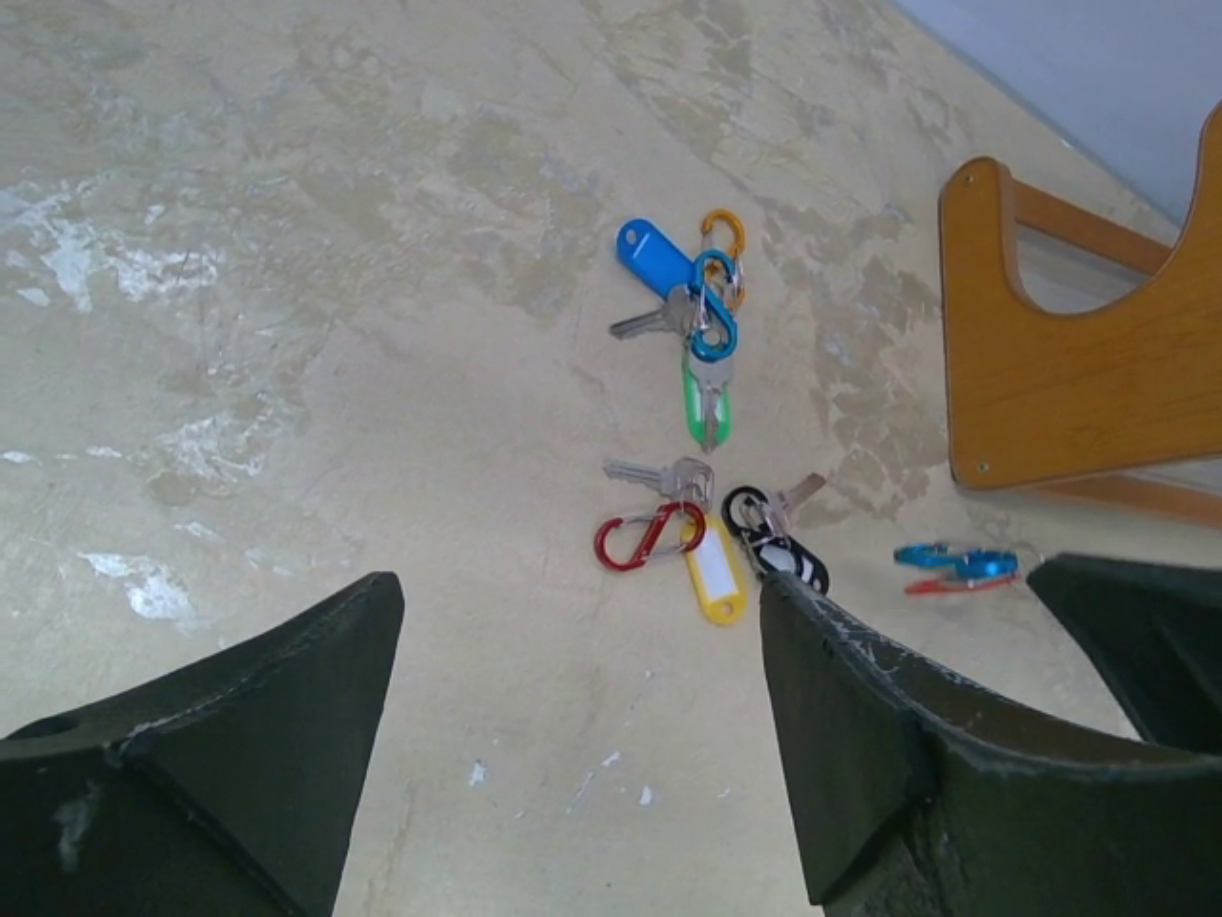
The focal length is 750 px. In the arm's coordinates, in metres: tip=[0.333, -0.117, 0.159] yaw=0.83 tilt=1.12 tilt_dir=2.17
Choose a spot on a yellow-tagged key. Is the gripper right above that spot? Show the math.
Yellow-tagged key: pixel (713, 574)
Spot straight below the gripper: (426, 612)
Error right in the picture ~ 0.122 m
Error up in the picture ~ 0.019 m
Picture right, in the arm's axes = (cos(yaw), sin(yaw)) = (cos(0.83), sin(0.83)) = (0.675, 0.738)
Picture up, in the arm's axes = (-sin(yaw), cos(yaw)) = (-0.738, 0.675)
Move = error right * picture right + error up * picture up = 0.122 * (0.675, 0.738) + 0.019 * (-0.738, 0.675) = (0.068, 0.103) m
Goal = tip + move = (0.333, -0.117) + (0.068, 0.103) = (0.401, -0.014) m
Distance to move = sqrt(0.068**2 + 0.103**2) = 0.123 m
Lined up (within 0.02 m)? 0.123 >= 0.02, so no
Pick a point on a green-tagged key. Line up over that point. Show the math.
Green-tagged key: pixel (703, 402)
Spot straight below the gripper: (426, 612)
Error right in the picture ~ 0.118 m
Error up in the picture ~ 0.097 m
Picture right, in the arm's axes = (cos(yaw), sin(yaw)) = (cos(0.83), sin(0.83)) = (0.675, 0.738)
Picture up, in the arm's axes = (-sin(yaw), cos(yaw)) = (-0.738, 0.675)
Move = error right * picture right + error up * picture up = 0.118 * (0.675, 0.738) + 0.097 * (-0.738, 0.675) = (0.008, 0.153) m
Goal = tip + move = (0.333, -0.117) + (0.008, 0.153) = (0.341, 0.036) m
Distance to move = sqrt(0.008**2 + 0.153**2) = 0.153 m
Lined up before moving (within 0.02 m)? 0.153 >= 0.02, so no
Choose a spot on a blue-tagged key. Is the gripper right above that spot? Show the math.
Blue-tagged key: pixel (653, 253)
Spot straight below the gripper: (426, 612)
Error right in the picture ~ 0.086 m
Error up in the picture ~ 0.159 m
Picture right, in the arm's axes = (cos(yaw), sin(yaw)) = (cos(0.83), sin(0.83)) = (0.675, 0.738)
Picture up, in the arm's axes = (-sin(yaw), cos(yaw)) = (-0.738, 0.675)
Move = error right * picture right + error up * picture up = 0.086 * (0.675, 0.738) + 0.159 * (-0.738, 0.675) = (-0.059, 0.171) m
Goal = tip + move = (0.333, -0.117) + (-0.059, 0.171) = (0.274, 0.054) m
Distance to move = sqrt((-0.059)**2 + 0.171**2) = 0.181 m
Lined up (within 0.02 m)? 0.181 >= 0.02, so no
